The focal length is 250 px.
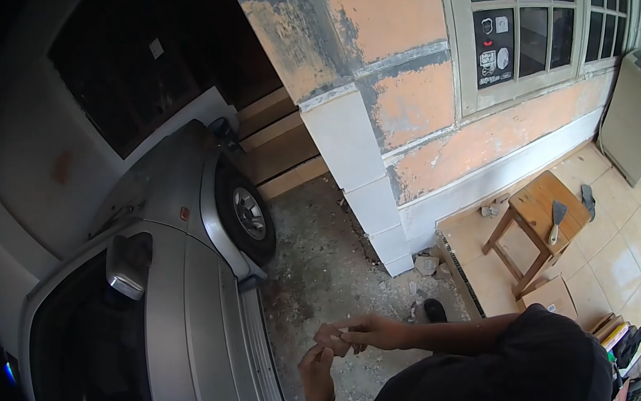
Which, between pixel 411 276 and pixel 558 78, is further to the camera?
pixel 411 276

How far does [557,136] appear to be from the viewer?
960 millimetres

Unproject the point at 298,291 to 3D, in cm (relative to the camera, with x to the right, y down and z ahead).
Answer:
(-17.5, 64.8, 173.2)

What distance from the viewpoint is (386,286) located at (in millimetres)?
1511

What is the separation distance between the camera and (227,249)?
1.322 m

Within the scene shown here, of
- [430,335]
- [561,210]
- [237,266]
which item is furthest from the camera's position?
[237,266]

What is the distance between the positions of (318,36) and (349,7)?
128mm

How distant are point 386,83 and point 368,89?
2.27 inches

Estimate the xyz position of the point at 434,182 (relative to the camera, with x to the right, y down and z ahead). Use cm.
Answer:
(49.3, -7.7, 101.5)

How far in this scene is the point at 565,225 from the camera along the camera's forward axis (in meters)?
0.583

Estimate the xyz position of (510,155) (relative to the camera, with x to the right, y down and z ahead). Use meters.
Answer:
(0.948, -0.233, 0.990)

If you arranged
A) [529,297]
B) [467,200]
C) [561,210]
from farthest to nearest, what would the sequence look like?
1. [467,200]
2. [529,297]
3. [561,210]

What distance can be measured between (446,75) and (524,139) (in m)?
0.676

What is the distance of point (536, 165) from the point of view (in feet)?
3.585

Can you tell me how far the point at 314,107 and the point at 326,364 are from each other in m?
0.575

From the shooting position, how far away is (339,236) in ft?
6.053

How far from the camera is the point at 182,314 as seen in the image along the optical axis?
82.1 centimetres

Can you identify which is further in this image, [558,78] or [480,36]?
[558,78]

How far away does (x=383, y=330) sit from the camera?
15.63 inches

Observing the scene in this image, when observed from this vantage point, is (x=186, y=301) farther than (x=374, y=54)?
Yes

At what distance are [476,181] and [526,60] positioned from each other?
2.550ft

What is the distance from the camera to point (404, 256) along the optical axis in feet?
4.290

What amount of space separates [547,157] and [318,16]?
61.05 inches
